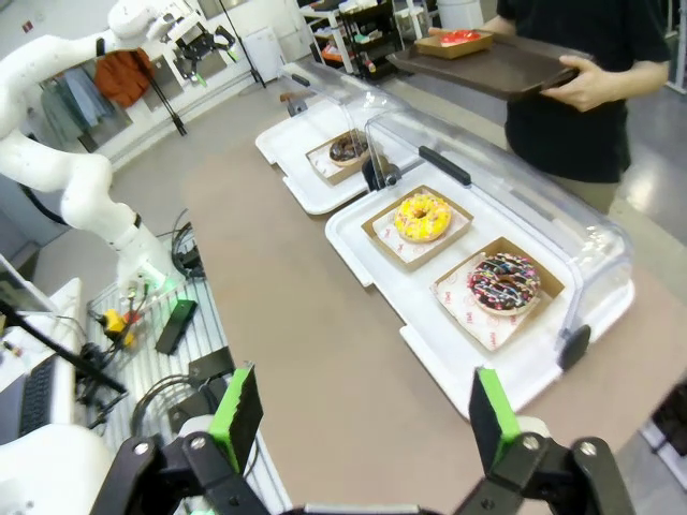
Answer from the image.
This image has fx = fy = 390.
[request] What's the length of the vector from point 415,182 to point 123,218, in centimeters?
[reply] about 71.8 cm
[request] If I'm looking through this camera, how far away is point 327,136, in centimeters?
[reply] about 94.1 cm
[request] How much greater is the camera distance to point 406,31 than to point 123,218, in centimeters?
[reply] about 218.1 cm
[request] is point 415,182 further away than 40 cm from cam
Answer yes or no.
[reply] yes
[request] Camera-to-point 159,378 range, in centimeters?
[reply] about 81.7 cm
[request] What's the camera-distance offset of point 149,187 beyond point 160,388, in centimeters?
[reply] about 235.9 cm
